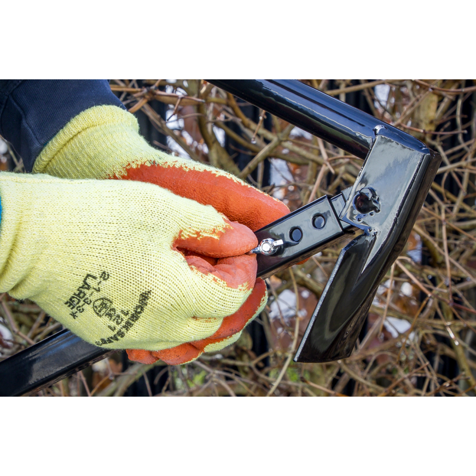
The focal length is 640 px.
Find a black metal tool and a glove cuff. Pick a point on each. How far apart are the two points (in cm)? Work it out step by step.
Black metal tool: at (363, 208), depth: about 40.9 cm
Glove cuff: at (96, 146), depth: about 46.5 cm
Offset across the image: about 19.0 cm
Depth offset = 46.5 - 40.9 = 5.6 cm
Distance = sqrt(offset across the image^2 + depth offset^2) = sqrt(19.0^2 + 5.6^2) = 19.8 cm
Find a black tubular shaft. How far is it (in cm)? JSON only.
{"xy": [312, 112], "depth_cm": 42.8}
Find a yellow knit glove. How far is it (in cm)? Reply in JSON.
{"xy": [184, 178], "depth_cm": 46.0}
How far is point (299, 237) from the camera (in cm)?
42.8
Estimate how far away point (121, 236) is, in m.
0.384
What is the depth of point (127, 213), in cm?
38.7
